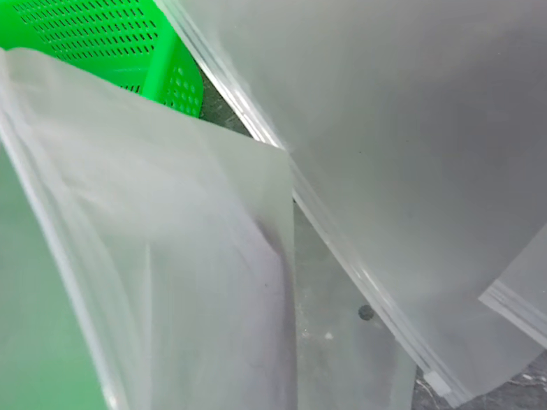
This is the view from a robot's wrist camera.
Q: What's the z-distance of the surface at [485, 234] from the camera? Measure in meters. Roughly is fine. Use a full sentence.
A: The camera sees the surface at [485, 234] at a depth of 0.25 m.
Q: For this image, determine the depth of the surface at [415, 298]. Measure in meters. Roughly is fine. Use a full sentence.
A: The surface at [415, 298] has a depth from the camera of 0.25 m.
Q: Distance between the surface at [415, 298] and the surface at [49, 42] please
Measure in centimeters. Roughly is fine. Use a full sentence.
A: Measured point to point, the surface at [415, 298] and the surface at [49, 42] are 35 cm apart.
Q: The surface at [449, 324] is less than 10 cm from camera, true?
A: no
